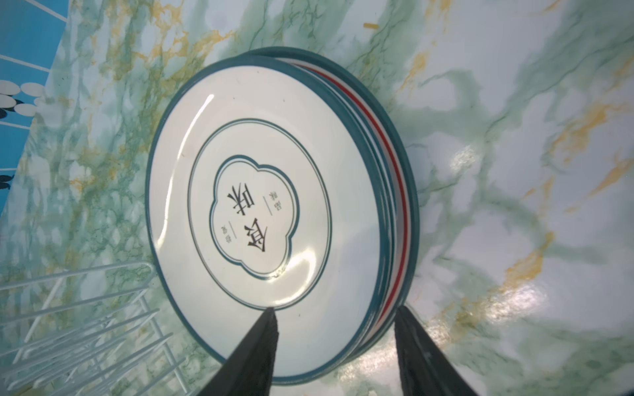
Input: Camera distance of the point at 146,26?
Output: 21.0 cm.
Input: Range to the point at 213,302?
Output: 16.2 cm.
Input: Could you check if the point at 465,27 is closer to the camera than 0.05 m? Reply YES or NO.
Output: NO.
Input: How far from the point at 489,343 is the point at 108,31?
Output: 42.1 cm.
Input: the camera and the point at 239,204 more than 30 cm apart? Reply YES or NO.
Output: NO.
